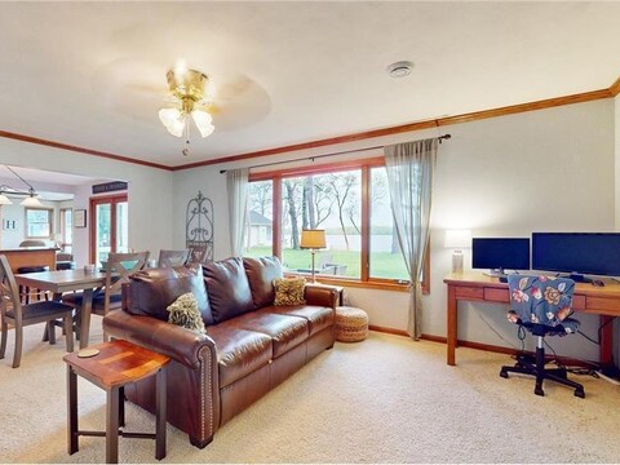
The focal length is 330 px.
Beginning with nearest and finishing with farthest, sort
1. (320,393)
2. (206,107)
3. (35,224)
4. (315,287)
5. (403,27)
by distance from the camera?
(403,27)
(320,393)
(206,107)
(315,287)
(35,224)

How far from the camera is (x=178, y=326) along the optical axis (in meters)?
2.13

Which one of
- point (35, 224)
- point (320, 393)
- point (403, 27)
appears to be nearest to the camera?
point (403, 27)

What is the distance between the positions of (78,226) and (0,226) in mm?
2727

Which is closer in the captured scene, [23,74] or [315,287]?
[23,74]

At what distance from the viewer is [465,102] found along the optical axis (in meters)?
3.30

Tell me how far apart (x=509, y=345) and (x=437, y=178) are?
1863mm

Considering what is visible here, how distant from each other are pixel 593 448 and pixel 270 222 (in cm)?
393

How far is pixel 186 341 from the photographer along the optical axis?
1840 mm

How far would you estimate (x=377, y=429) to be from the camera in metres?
2.13

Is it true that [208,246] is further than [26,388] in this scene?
Yes

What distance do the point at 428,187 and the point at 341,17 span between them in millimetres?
2326

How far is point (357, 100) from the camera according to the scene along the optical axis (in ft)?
10.3

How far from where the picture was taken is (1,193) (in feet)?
21.2

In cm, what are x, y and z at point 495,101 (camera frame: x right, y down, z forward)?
(172, -123, 331)

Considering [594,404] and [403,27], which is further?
[594,404]

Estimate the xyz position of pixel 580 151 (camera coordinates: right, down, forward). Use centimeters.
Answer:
(244, -74, 330)

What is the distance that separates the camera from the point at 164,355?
1865mm

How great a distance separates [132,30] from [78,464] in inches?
97.0

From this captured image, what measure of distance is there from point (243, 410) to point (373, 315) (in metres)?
2.34

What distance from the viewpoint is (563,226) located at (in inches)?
133

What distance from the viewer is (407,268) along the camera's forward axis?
3956 millimetres

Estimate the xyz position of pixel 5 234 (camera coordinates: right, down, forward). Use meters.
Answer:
(-8.30, 0.05, 8.17)
